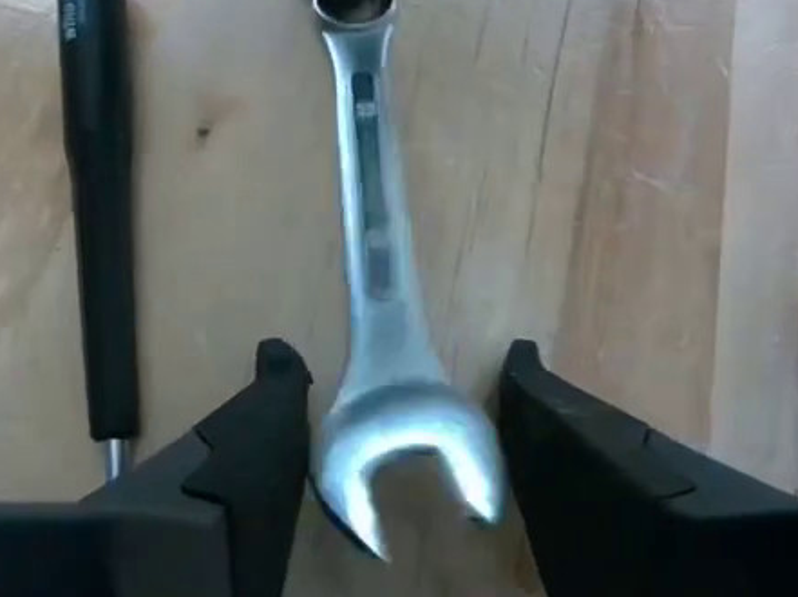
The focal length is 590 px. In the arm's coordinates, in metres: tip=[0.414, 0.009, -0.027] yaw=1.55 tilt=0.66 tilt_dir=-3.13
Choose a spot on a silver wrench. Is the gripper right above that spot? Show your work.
Silver wrench: pixel (366, 223)
Going straight down, the gripper lands at: (409, 383)
Gap right in the image ≈ -0.008 m
Gap up in the image ≈ 0.029 m
Image right, in the arm's axes = (cos(yaw), sin(yaw)) = (cos(1.55), sin(1.55)) = (0.021, 1.000)
Image up, in the arm's axes = (-sin(yaw), cos(yaw)) = (-1.000, 0.021)
Move = gap right × image right + gap up × image up = -0.008 × (0.021, 1.000) + 0.029 × (-1.000, 0.021) = (-0.029, -0.007) m
Goal = tip + move = (0.414, 0.009) + (-0.029, -0.007) = (0.385, 0.002) m
Distance to move = √((-0.029)² + (-0.007)²) = 0.030 m
Lined up (within 0.02 m)? 0.030 ≥ 0.02, so no
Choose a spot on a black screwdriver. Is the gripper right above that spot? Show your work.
Black screwdriver: pixel (96, 205)
Going straight down, the gripper lands at: (409, 383)
Gap right in the image ≈ -0.058 m
Gap up in the image ≈ 0.032 m
Image right, in the arm's axes = (cos(yaw), sin(yaw)) = (cos(1.55), sin(1.55)) = (0.021, 1.000)
Image up, in the arm's axes = (-sin(yaw), cos(yaw)) = (-1.000, 0.021)
Move = gap right × image right + gap up × image up = -0.058 × (0.021, 1.000) + 0.032 × (-1.000, 0.021) = (-0.033, -0.057) m
Goal = tip + move = (0.414, 0.009) + (-0.033, -0.057) = (0.381, -0.048) m
Distance to move = √((-0.033)² + (-0.057)²) = 0.066 m
Lined up (within 0.02 m)? 0.066 ≥ 0.02, so no
